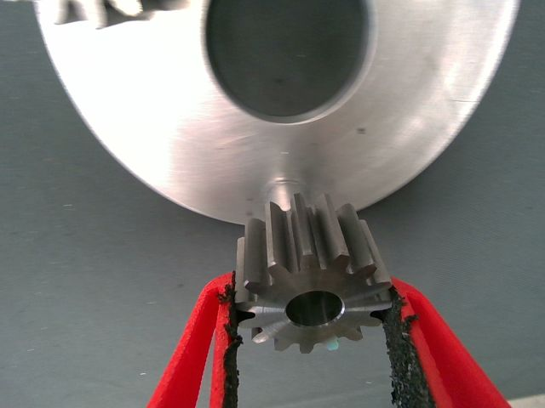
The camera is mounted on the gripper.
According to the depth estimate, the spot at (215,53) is 4.0 in from the camera.
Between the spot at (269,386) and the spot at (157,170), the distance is 6.5 in.
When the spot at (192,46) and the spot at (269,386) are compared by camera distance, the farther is the spot at (269,386).
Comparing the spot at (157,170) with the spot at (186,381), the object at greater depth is the spot at (157,170).
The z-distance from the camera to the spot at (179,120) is 4.3 in.
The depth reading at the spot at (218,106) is 4.3 in.
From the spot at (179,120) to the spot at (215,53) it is 1.0 in.
